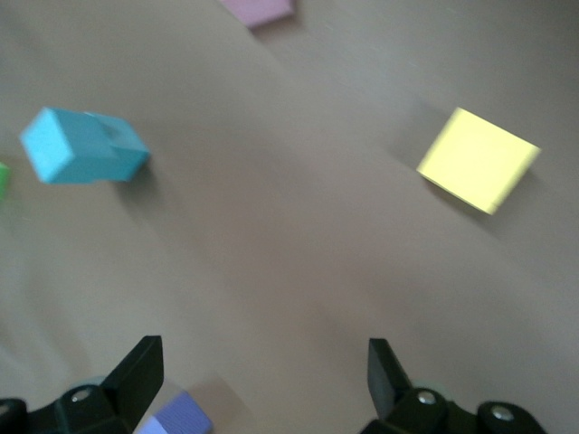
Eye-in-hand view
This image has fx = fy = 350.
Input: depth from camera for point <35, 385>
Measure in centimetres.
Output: 59.9 cm.
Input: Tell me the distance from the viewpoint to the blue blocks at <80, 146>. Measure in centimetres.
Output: 39.6 cm.
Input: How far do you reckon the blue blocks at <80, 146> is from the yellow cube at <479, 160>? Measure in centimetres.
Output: 40.9 cm.
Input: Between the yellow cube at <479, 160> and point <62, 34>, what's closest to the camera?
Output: The yellow cube at <479, 160>.
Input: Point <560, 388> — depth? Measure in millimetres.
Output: 316 mm.
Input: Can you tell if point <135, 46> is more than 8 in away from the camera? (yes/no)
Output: Yes.
